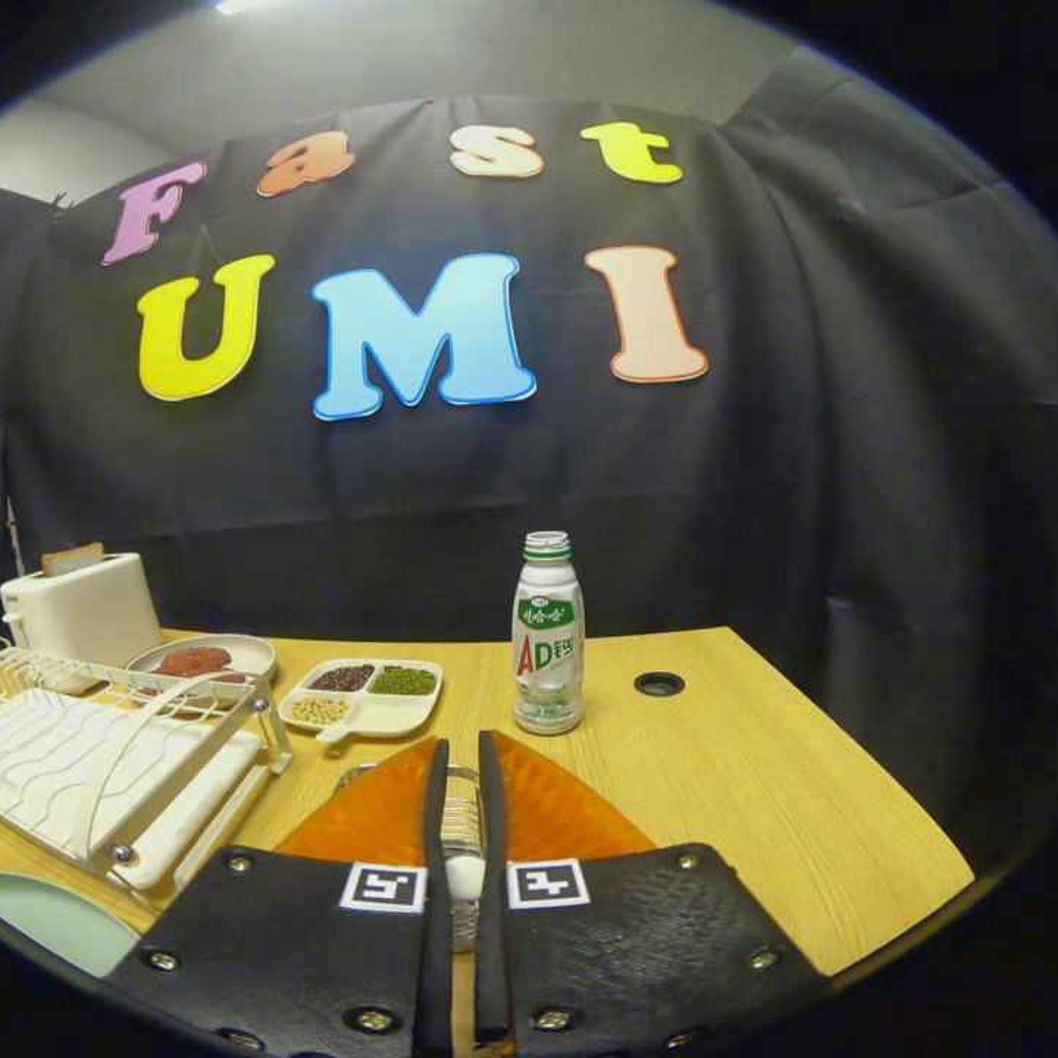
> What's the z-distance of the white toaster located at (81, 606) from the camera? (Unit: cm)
44.3 cm
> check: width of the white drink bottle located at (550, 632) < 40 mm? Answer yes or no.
No
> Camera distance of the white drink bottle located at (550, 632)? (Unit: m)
0.364 m
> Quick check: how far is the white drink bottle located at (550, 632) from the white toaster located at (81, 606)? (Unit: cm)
54.5 cm
